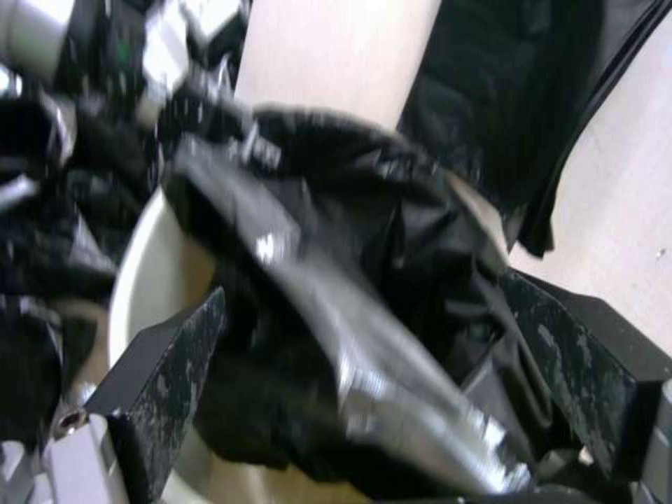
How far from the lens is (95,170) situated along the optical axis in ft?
1.879

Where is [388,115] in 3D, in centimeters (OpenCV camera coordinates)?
(8.5, -17.1, 55.6)

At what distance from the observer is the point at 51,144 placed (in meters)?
0.482

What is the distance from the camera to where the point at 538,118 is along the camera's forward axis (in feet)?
1.249

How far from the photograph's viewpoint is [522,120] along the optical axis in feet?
1.324

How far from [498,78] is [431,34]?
10.5 centimetres

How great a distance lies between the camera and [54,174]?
48.8 cm

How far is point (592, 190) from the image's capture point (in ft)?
1.288

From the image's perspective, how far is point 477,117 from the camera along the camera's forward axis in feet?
1.454

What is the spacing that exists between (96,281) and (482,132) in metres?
0.600

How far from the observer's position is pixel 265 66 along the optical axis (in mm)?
741

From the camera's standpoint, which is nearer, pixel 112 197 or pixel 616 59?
pixel 616 59

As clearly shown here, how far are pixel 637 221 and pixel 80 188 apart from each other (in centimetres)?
75.7

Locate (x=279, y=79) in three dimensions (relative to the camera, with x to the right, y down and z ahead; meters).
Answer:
(-0.118, -0.277, 0.717)

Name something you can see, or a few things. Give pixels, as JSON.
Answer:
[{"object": "bag", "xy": [337, 281]}]

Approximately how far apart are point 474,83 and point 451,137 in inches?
2.29

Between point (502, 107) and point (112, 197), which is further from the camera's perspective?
point (112, 197)

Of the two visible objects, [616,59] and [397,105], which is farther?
[397,105]
